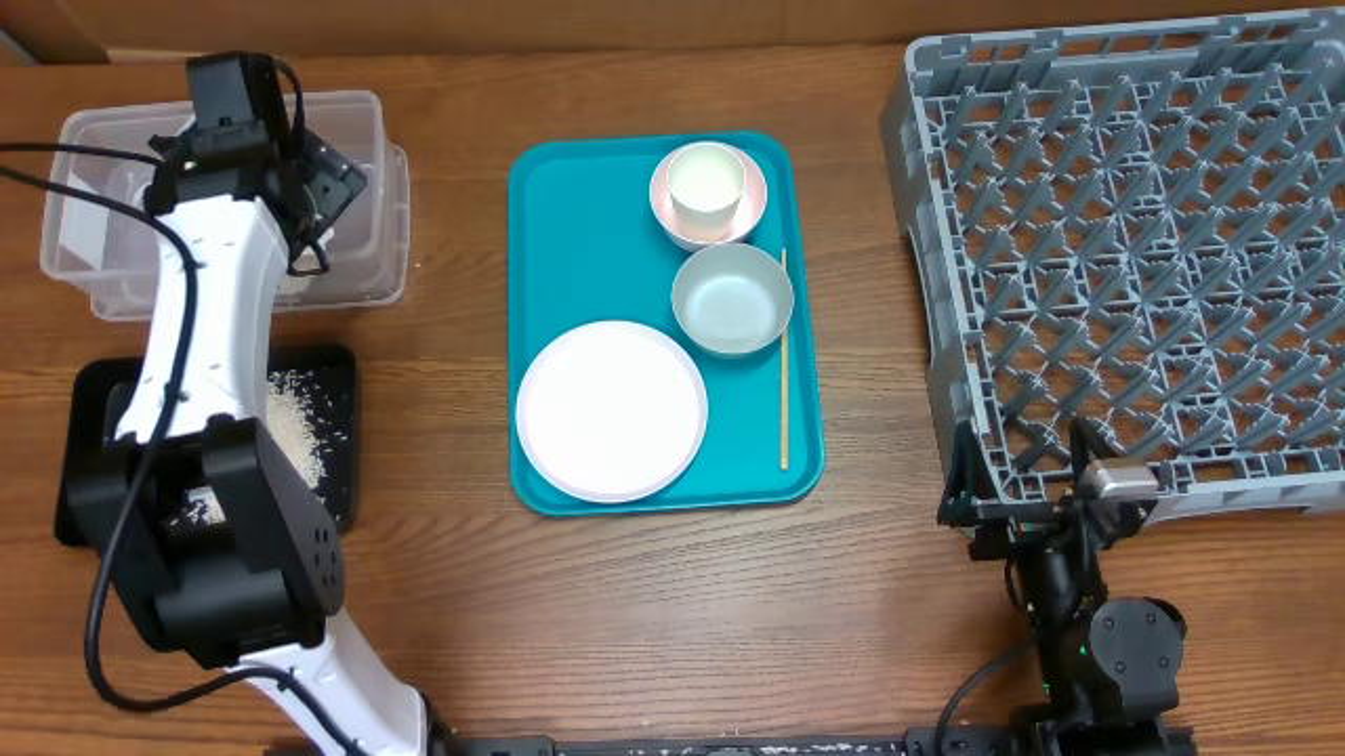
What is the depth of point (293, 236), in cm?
62.5
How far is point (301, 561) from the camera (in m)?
0.479
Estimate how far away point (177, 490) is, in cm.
49.5
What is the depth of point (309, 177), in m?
0.772
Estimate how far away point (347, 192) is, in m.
0.781
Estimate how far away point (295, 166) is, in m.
0.640
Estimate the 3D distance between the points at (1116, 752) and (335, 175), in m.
0.714
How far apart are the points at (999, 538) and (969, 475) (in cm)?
4.9
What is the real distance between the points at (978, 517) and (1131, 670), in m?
0.148
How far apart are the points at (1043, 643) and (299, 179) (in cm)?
60.3
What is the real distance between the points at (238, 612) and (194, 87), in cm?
35.9
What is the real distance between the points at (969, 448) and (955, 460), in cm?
2.5
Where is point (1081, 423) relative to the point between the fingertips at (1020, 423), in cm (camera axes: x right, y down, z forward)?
4.7, 0.0, -0.2
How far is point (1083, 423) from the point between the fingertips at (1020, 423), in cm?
4.8
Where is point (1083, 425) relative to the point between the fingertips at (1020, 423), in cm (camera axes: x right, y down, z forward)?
4.7, 0.1, -0.5
